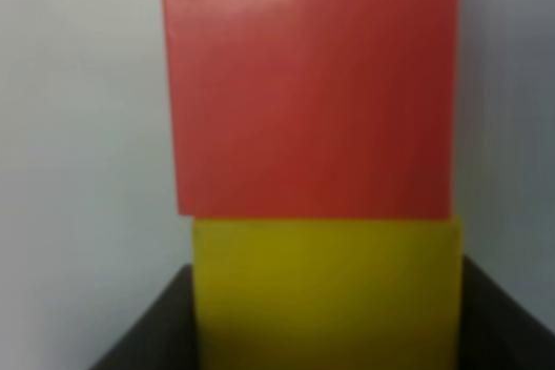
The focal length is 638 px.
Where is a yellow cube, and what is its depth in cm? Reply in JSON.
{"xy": [329, 287], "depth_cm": 9.5}
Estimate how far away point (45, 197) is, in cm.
14.1
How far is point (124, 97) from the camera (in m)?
0.14
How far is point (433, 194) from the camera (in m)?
0.09
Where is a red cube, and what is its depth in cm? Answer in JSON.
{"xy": [312, 72], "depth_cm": 8.7}
